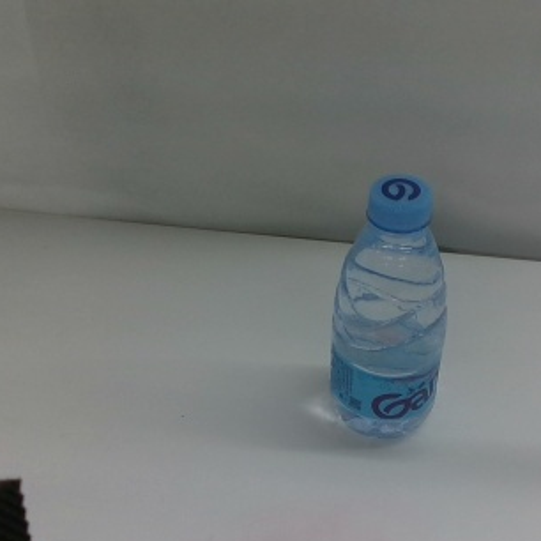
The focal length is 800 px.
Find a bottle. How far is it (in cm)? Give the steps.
Location: (391, 315)
Edges: (335, 304), (444, 308)
Size in the image = √((444 − 335)² + (308 − 304)²) = 109 px
Real size ≈ 6.1 cm
Distance from the camera = focal length × real size ÷ size in the image = 800 × 6.1 ÷ 109 = 44.8 cm
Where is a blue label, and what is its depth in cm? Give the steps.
Location: (379, 396)
Edges: (330, 382), (433, 396)
Size in the image = √((433 − 330)² + (396 − 382)²) = 104 px
Real size ≈ 6.2 cm
Distance from the camera = focal length × real size ÷ size in the image = 800 × 6.2 ÷ 104 = 47.7 cm
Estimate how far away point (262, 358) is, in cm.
53.1
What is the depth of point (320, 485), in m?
0.459
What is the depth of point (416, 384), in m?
0.458
